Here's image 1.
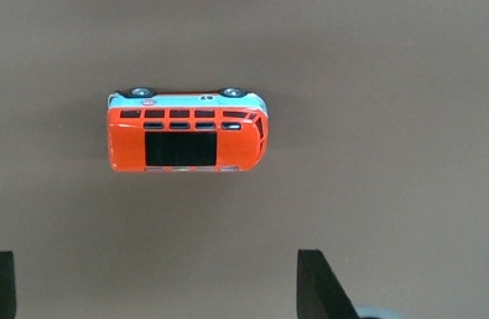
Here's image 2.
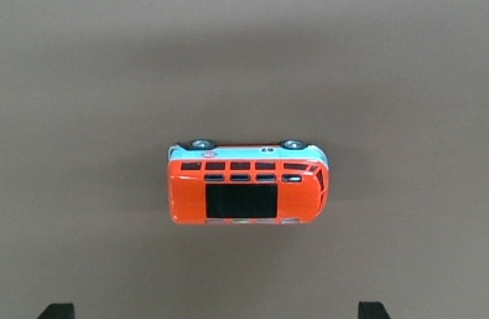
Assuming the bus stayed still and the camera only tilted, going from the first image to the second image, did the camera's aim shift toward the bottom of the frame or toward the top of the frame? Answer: toward the top of the frame
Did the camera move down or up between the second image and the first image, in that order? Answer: down
